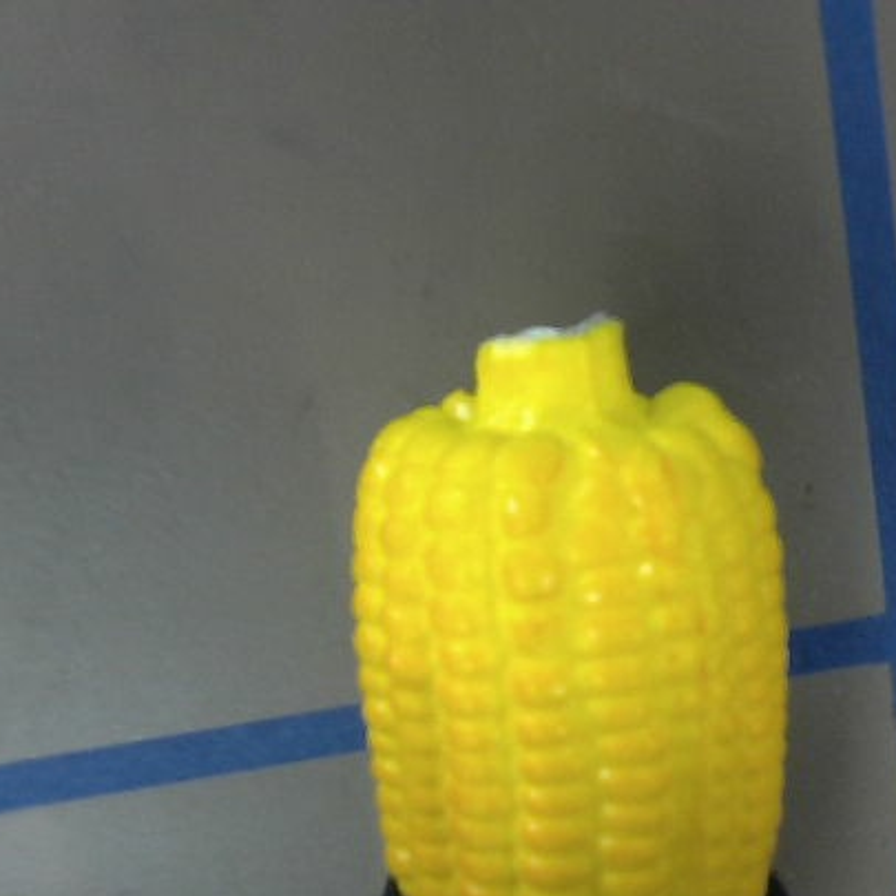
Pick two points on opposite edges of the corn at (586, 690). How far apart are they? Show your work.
Real size ~ 4.6 cm
Opposite edges: (363, 690), (784, 690)
Size in the image = 784 - 363 = 421 px
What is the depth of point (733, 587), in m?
0.105
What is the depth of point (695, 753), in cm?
10.6
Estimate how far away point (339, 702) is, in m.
0.209
